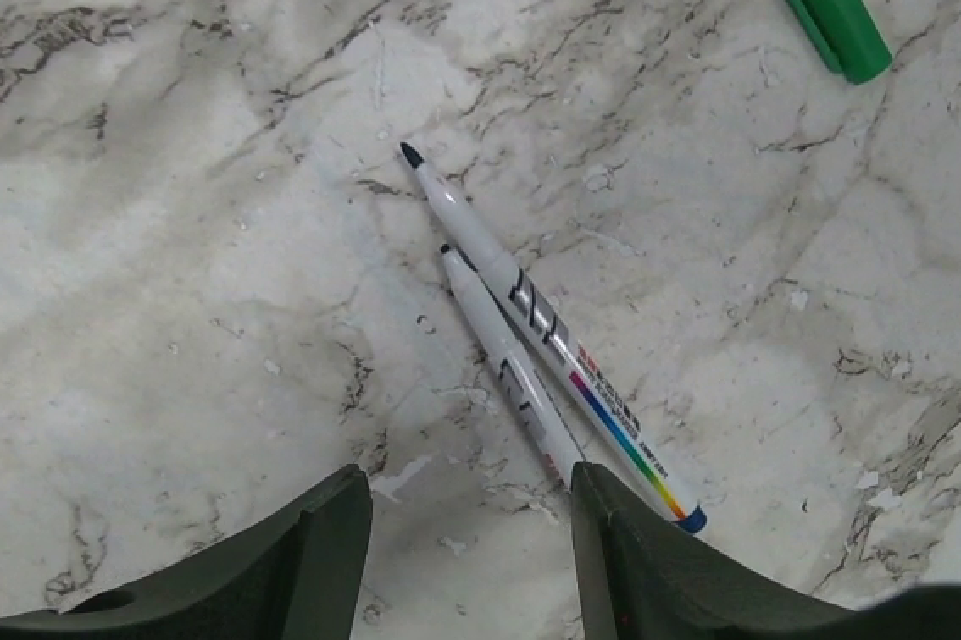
From the lens, the green cap near (827, 5) is about 0.18 meters away.
Measured from the fingertips, the shorter pen near (507, 359) is 0.04 meters away.
Taken left-right from the claw, the green cap near (827, 5) is located 0.10 meters to the right.
